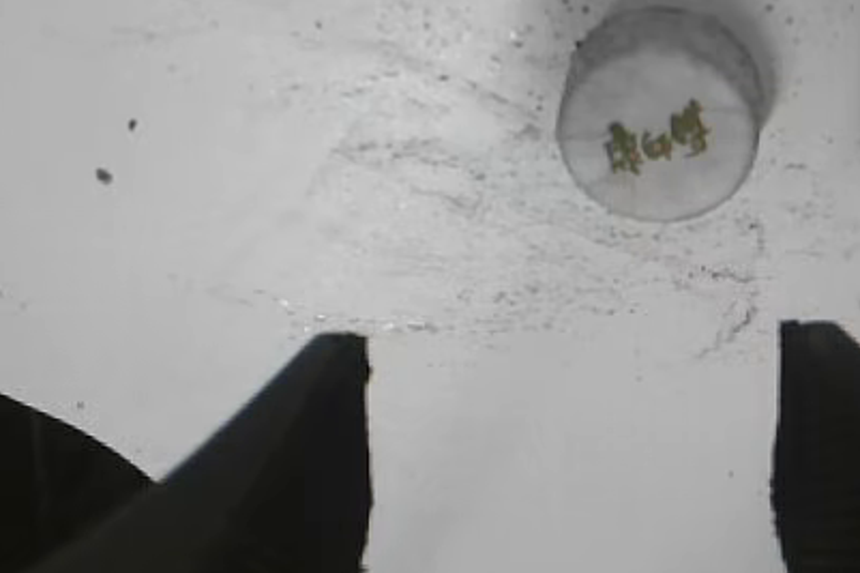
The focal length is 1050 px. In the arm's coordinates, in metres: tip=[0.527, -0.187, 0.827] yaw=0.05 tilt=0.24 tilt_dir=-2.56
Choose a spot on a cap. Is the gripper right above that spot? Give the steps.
Cap: at (657, 114)
Spot straight below the gripper: (625, 220)
Offset right in the image ~ 0.004 m
Offset up in the image ~ 0.018 m
Image right, in the arm's axes = (cos(yaw), sin(yaw)) = (cos(0.05), sin(0.05)) = (0.999, 0.050)
Image up, in the arm's axes = (-sin(yaw), cos(yaw)) = (-0.050, 0.999)
Move = offset right * image right + offset up * image up = 0.004 * (0.999, 0.050) + 0.018 * (-0.050, 0.999) = (0.003, 0.018) m
Target = tip + move = (0.527, -0.187) + (0.003, 0.018) = (0.530, -0.169) m
Distance to move = sqrt(0.003**2 + 0.018**2) = 0.018 m
Lined up (within 0.02 m)? 0.018 < 0.02, so yes
